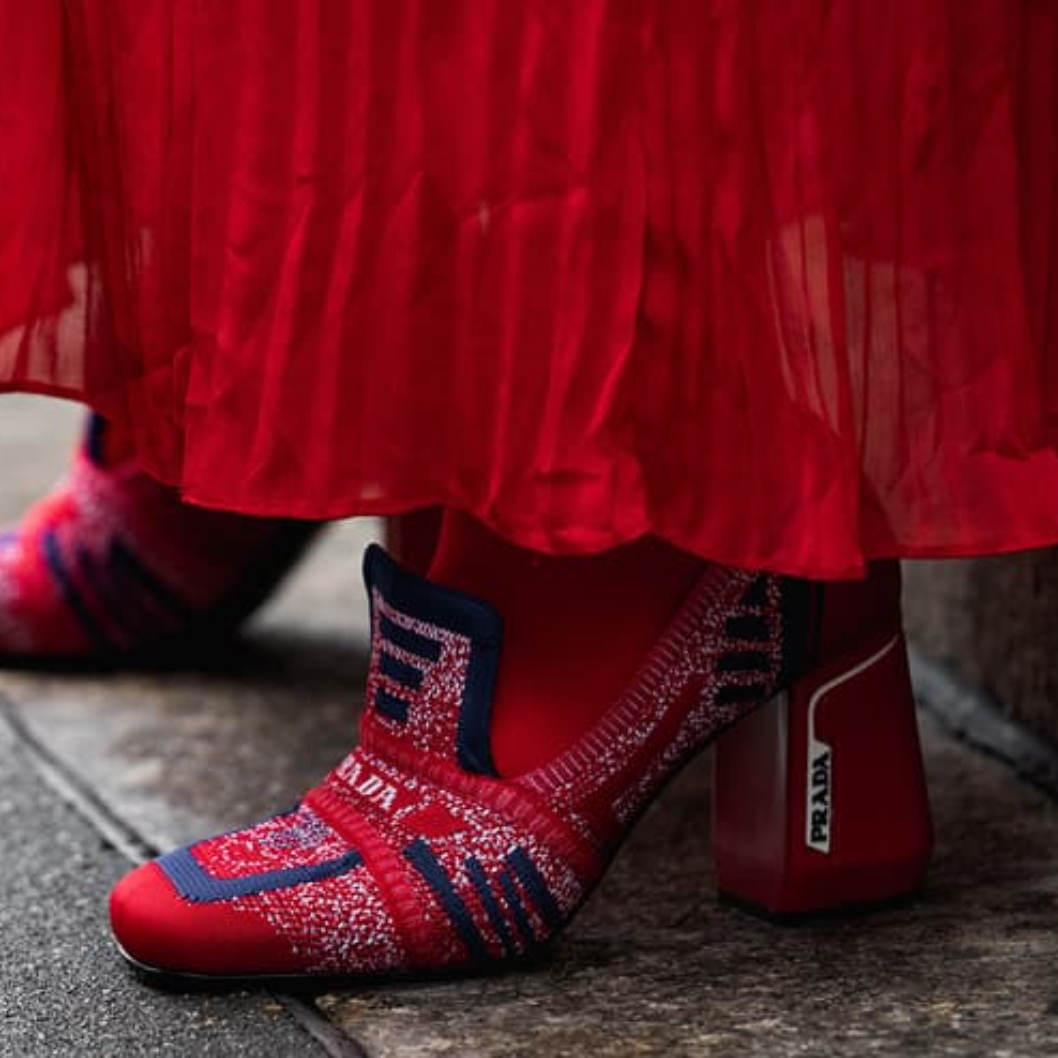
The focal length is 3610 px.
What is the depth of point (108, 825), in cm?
110.9
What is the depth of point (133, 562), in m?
1.253
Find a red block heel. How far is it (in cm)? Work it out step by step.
Position in the image: (825, 789)
Edge pixels: (778, 913), (894, 628)
Apparent size = √((894 - 778)² + (913 - 628)²) = 308 px
Real size ≈ 8.5 cm
Distance = focal length × real size / apparent size = 3610 × 8.5 / 308 = 99.6 cm
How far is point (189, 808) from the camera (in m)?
1.120
